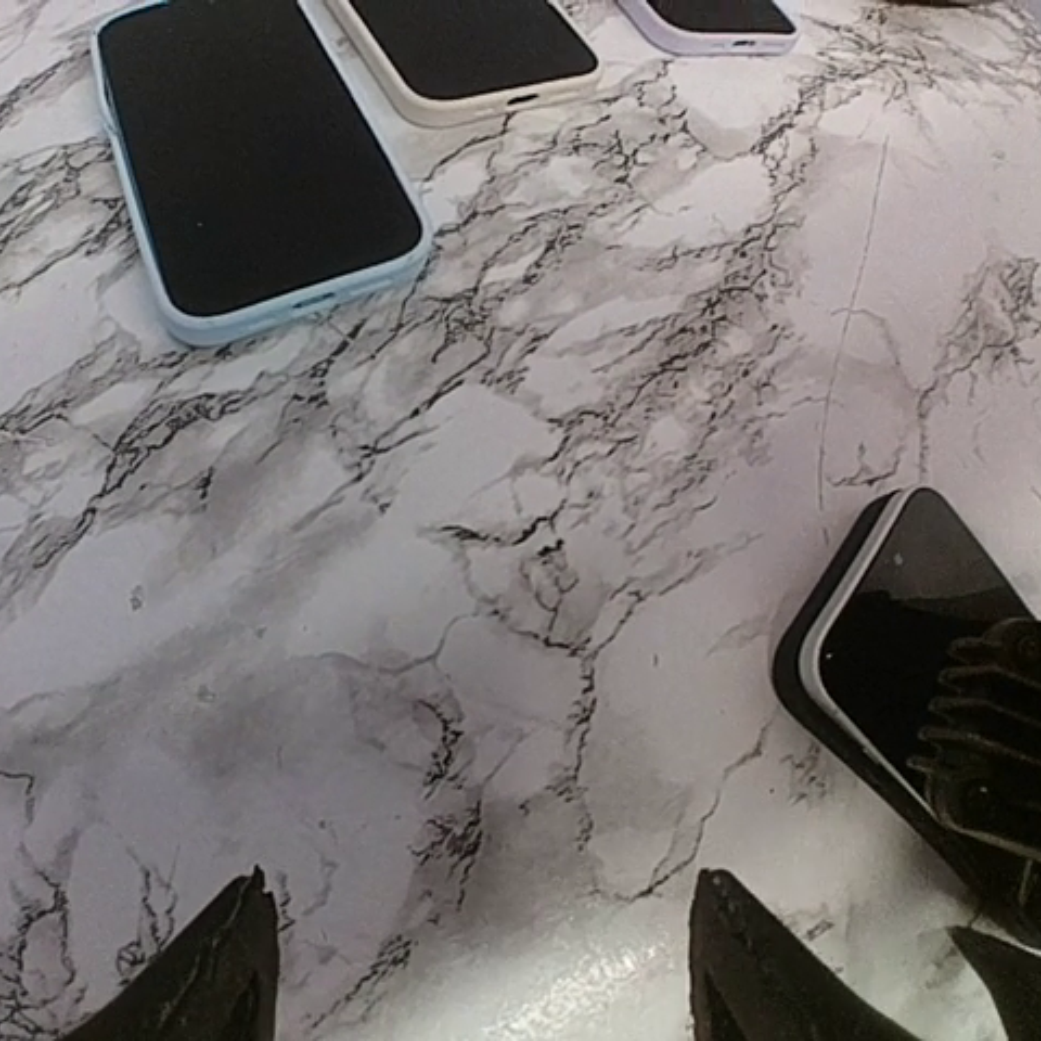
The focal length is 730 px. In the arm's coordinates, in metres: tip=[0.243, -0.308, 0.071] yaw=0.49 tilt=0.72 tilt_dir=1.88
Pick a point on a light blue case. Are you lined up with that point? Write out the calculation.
Light blue case: pixel (228, 326)
Spot straight below the gripper: (441, 850)
Offset right in the picture ≈ -0.053 m
Offset up in the picture ≈ 0.122 m
Picture right, in the arm's axes = (cos(yaw), sin(yaw)) = (cos(0.49), sin(0.49)) = (0.882, 0.471)
Picture up, in the arm's axes = (-sin(yaw), cos(yaw)) = (-0.471, 0.882)
Move = offset right × picture right + offset up × picture up = -0.053 × (0.882, 0.471) + 0.122 × (-0.471, 0.882) = (-0.104, 0.083) m
New position = tip + move = (0.243, -0.308) + (-0.104, 0.083) = (0.139, -0.225) m
Distance to move = √((-0.104)² + 0.083²) = 0.133 m
Lined up (within 0.02 m)? 0.133 ≥ 0.02, so no
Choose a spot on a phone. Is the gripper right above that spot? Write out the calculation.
Phone: pixel (276, 211)
Spot straight below the gripper: (441, 850)
Offset right in the picture ≈ -0.045 m
Offset up in the picture ≈ 0.159 m
Picture right, in the arm's axes = (cos(yaw), sin(yaw)) = (cos(0.49), sin(0.49)) = (0.882, 0.471)
Picture up, in the arm's axes = (-sin(yaw), cos(yaw)) = (-0.471, 0.882)
Move = offset right × picture right + offset up × picture up = -0.045 × (0.882, 0.471) + 0.159 × (-0.471, 0.882) = (-0.115, 0.119) m
New position = tip + move = (0.243, -0.308) + (-0.115, 0.119) = (0.128, -0.189) m
Distance to move = √((-0.115)² + 0.119²) = 0.165 m
Lined up (within 0.02 m)? 0.165 ≥ 0.02, so no
